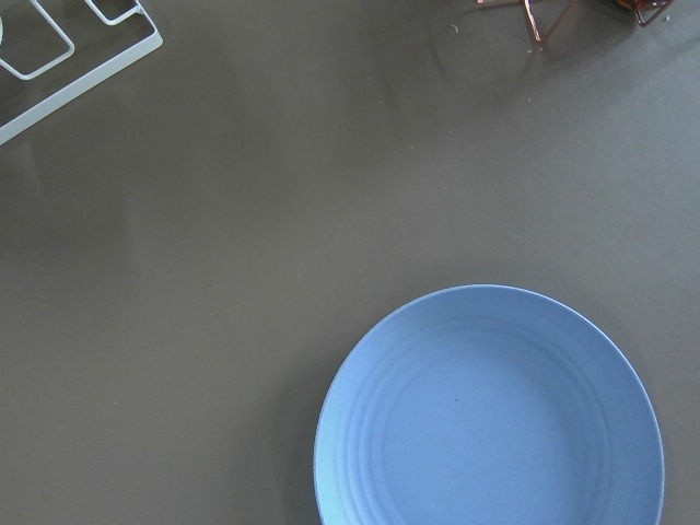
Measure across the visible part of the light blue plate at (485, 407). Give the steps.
Physical size ≈ 21.5 cm
Edge pixels: (324, 405), (650, 405)
Size in the image = 650 - 324 = 326 px
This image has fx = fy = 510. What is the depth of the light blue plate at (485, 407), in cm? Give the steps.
Distance = focal length · physical size / size in the image = 510 · 21.5 / 326 = 33.6 cm
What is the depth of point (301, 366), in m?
0.351
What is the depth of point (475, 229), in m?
0.374
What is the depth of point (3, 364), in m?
0.339
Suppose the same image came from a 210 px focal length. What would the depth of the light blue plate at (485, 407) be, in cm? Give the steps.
Distance = focal length · physical size / size in the image = 210 · 21.5 / 326 = 13.8 cm
